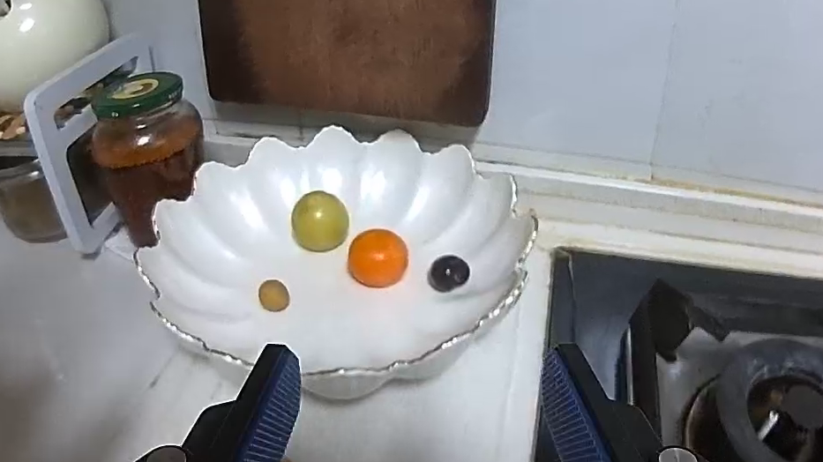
In the frame, the dark berry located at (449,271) relative to the green fruit located at (317,219) is on the right.
In image terms, the vertical direction the green fruit located at (317,219) must move to reach the scalloped bowl located at (351,335) is down.
Given the location of the scalloped bowl located at (351,335), the move that brings the dark berry located at (449,271) there in camera terms is 0.069 meters to the left, 0.042 meters down and 0.024 meters back.
